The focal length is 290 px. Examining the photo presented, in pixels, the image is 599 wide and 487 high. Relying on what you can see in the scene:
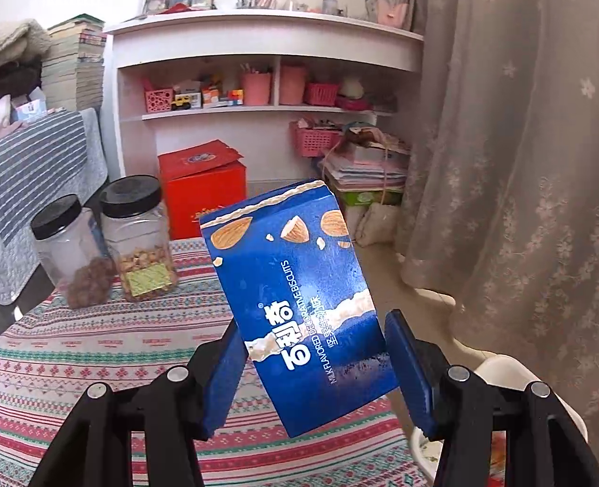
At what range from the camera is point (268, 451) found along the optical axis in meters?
0.23

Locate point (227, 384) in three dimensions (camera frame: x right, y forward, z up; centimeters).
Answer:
(-2.4, 8.4, -4.5)

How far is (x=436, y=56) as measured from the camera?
0.59 meters

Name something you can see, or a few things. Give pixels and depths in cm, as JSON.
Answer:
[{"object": "striped tablecloth", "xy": [88, 358], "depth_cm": 29.1}, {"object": "blue biscuit box", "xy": [296, 301], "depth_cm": 10.8}]

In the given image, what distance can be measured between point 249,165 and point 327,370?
1200 millimetres

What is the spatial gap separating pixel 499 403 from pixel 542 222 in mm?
517

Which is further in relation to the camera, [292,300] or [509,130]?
[509,130]

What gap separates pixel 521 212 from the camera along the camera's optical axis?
1.384 feet

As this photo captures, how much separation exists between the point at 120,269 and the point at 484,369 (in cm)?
52.4

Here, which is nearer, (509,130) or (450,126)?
(509,130)

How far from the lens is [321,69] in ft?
3.22

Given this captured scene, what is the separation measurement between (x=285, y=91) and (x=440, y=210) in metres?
0.67

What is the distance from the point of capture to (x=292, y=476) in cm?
21.2

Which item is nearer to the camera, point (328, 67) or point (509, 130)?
point (509, 130)

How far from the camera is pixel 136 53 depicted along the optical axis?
554 mm

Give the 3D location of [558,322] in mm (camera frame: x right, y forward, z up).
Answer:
(522, 401, -161)

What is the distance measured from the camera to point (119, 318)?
1.160 ft

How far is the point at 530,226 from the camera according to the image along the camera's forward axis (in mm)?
413
